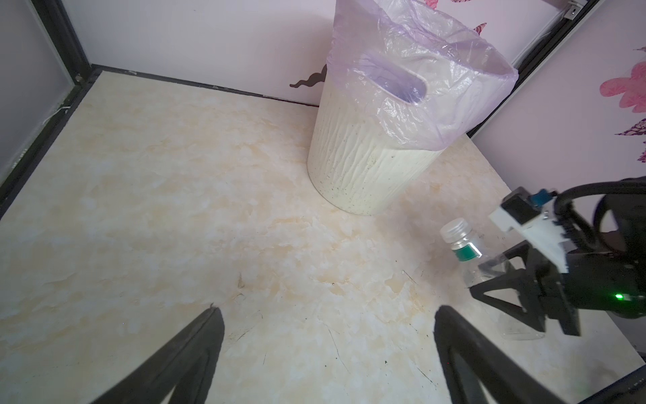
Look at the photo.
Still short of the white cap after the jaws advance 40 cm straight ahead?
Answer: no
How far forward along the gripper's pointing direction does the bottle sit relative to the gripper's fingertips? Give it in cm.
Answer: 19.2 cm
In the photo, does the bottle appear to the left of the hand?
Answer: no
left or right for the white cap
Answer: right
